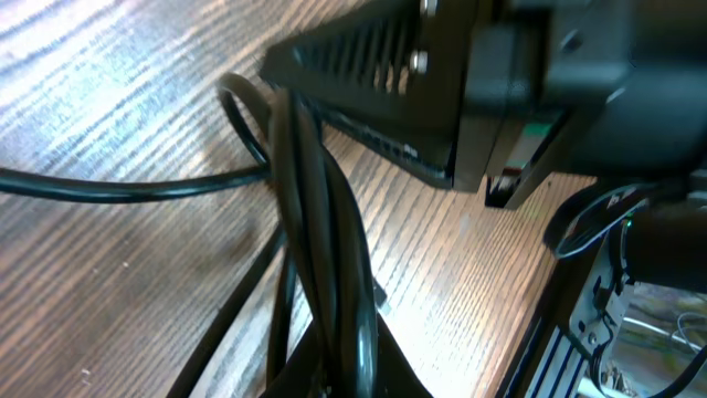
Input: Work out how far point (551,38) is from the camera's viewpoint. Reply in plain English.
Output: Depth: 6.7 centimeters.
Input: Does the gap between the lens and point (168,310) exceed 7 centimeters? (yes/no)
Output: Yes
Input: Say which is nearer to the lens: point (383,128) or point (139,367). Reply in plain English.
Output: point (383,128)
Input: Can you tell how far point (148,59) is from the camera? Reply in plain English.
Output: About 14.7 centimeters from the camera.
Input: What's the depth to point (633,175)? Reply in plain English.
Output: It's about 10.2 centimeters away.
Input: If I drew a straight line from point (139,367) to point (148,59), how long would it be? Reply in plain English.
Output: About 12.8 centimeters apart.
Input: How far apart, point to point, are point (633,175) and point (383,128)? Reply in plain English.
Output: It comes to 7.3 centimeters.
